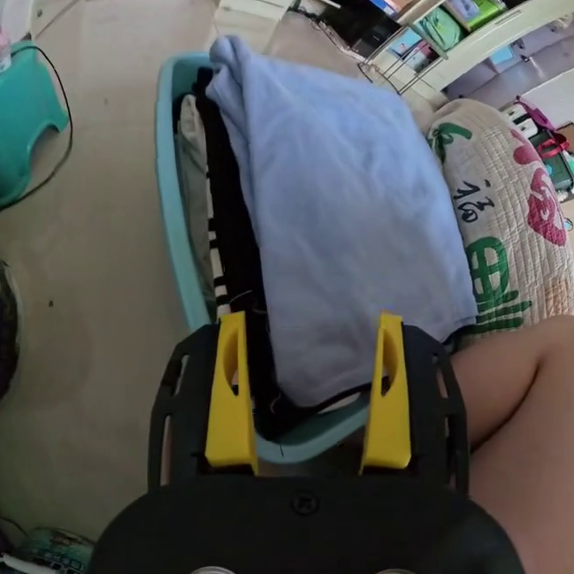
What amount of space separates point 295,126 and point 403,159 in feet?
0.850

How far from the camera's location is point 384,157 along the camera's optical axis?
1.534 ft

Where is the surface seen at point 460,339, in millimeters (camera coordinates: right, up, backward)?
(456, -131, -546)

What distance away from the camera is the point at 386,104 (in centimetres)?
51.0

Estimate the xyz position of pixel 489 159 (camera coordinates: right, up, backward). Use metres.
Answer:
(0.491, 0.334, -0.446)

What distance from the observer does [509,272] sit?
45.1 centimetres

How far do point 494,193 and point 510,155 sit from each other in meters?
0.116

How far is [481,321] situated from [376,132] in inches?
20.89

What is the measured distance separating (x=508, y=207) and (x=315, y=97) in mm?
507

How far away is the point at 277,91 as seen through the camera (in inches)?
15.55

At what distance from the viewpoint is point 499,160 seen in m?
0.429

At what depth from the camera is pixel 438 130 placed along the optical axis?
0.536 m

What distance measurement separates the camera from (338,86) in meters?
0.467

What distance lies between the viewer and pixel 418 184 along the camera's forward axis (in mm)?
489

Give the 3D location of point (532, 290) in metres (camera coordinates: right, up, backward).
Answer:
(0.585, 0.006, -0.412)

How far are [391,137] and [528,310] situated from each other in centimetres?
53.2

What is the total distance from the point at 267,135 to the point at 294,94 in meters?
0.132

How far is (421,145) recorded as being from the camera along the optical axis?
52.3 centimetres
